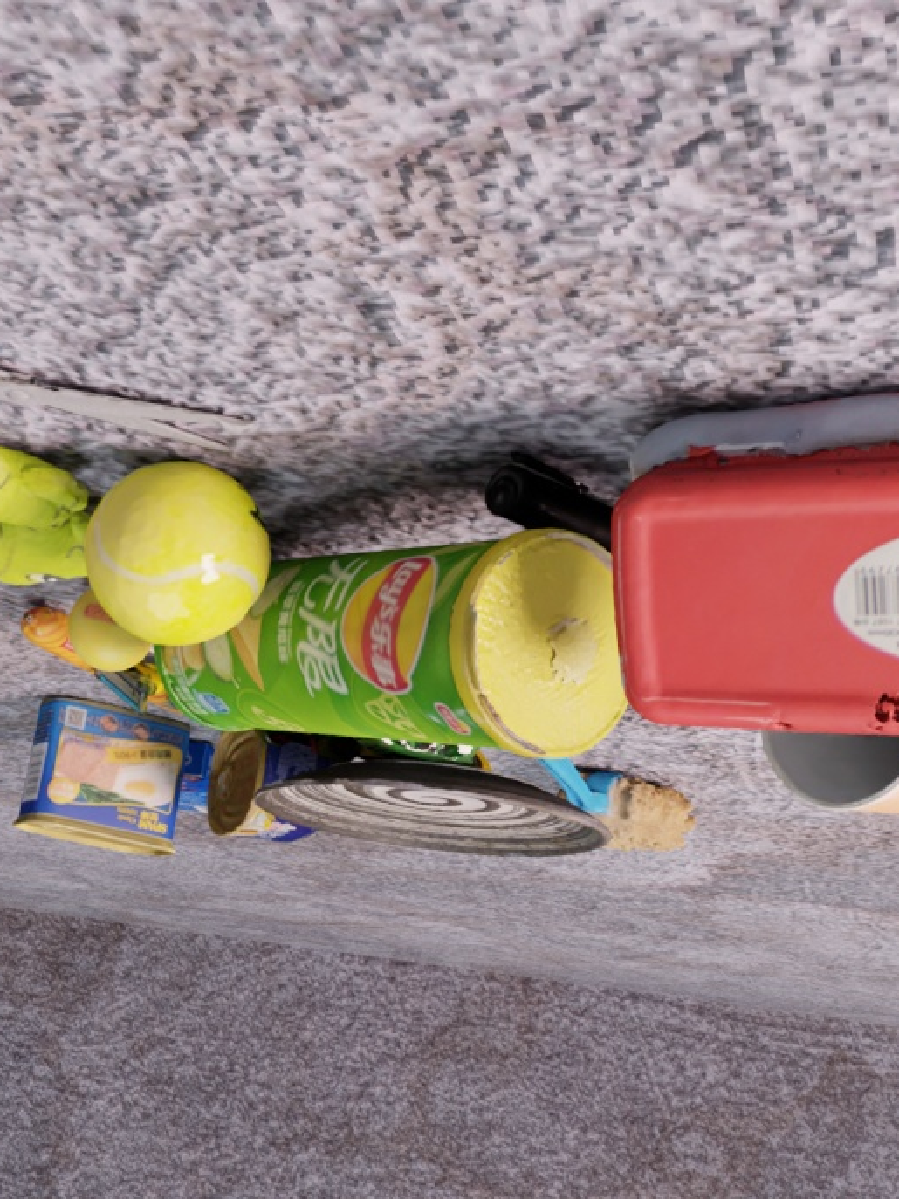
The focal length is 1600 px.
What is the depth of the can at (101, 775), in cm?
102.2
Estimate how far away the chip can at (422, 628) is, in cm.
58.2
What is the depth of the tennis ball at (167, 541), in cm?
56.3
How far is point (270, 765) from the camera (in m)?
0.934
